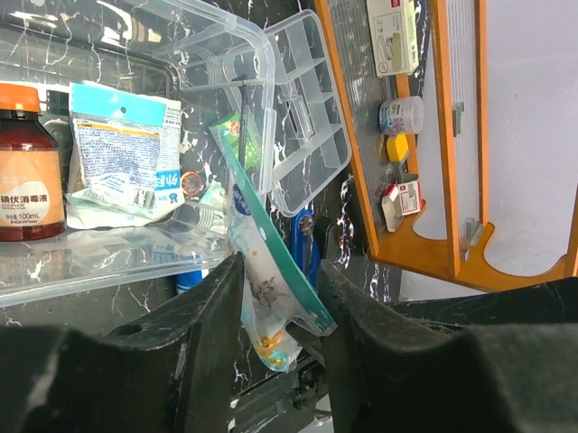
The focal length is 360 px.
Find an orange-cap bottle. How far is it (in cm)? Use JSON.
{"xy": [31, 188], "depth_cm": 22.3}
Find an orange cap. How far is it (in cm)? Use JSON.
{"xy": [19, 98], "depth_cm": 21.7}
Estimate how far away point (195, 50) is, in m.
0.272
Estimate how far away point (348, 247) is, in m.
0.591
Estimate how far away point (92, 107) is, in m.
0.251
